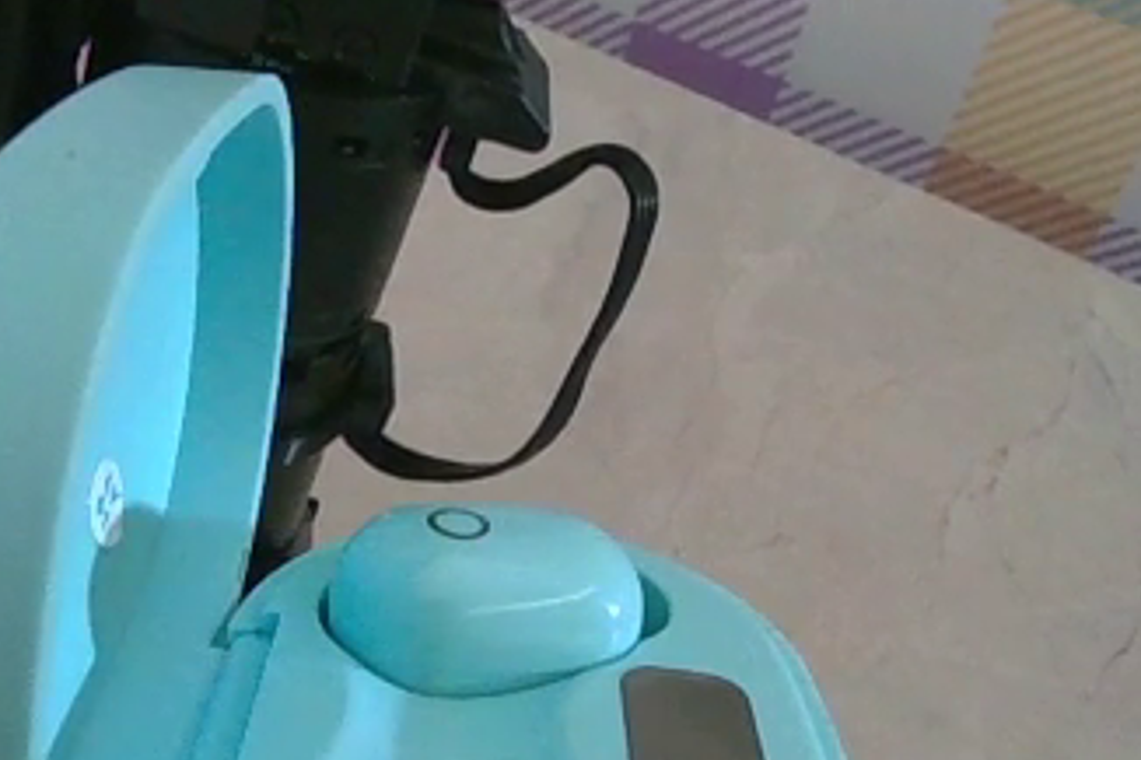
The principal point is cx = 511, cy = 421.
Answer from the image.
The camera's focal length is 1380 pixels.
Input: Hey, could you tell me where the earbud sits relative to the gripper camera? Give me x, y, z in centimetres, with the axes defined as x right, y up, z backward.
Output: (-0.3, -1.1, -8.7)
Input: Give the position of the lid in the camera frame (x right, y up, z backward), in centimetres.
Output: (-1.8, -0.4, -5.4)
